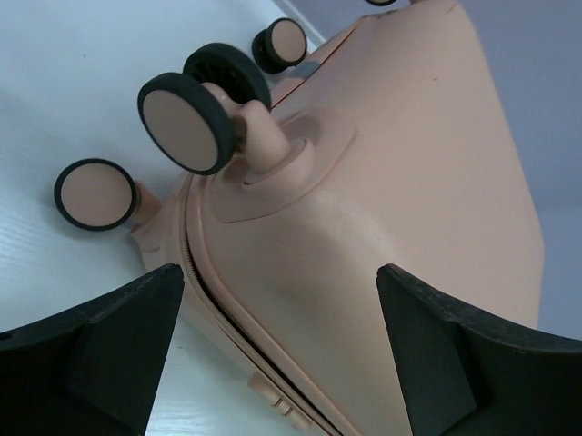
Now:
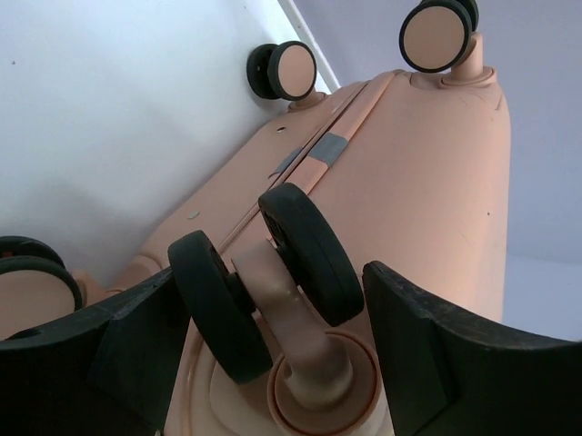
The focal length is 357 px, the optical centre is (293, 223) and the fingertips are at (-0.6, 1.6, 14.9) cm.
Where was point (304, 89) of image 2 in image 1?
[298, 54]
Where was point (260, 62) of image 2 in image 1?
[260, 42]
